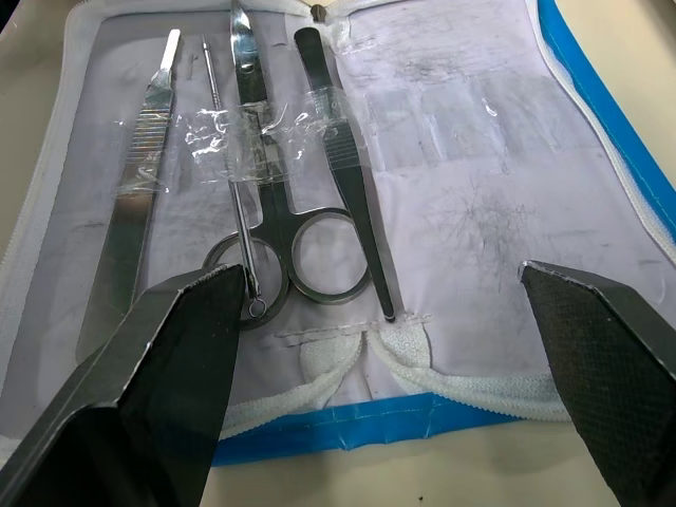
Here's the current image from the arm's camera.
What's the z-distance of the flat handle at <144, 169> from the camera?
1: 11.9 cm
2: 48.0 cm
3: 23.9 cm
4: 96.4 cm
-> 1
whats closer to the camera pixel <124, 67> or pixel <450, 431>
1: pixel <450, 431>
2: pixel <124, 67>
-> 1
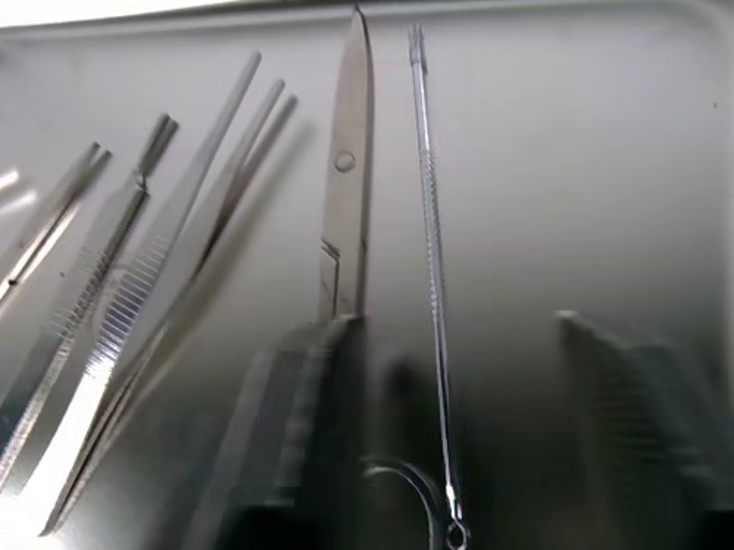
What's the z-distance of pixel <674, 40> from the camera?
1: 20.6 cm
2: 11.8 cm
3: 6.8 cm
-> 2
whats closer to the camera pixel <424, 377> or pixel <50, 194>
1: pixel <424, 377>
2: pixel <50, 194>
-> 1
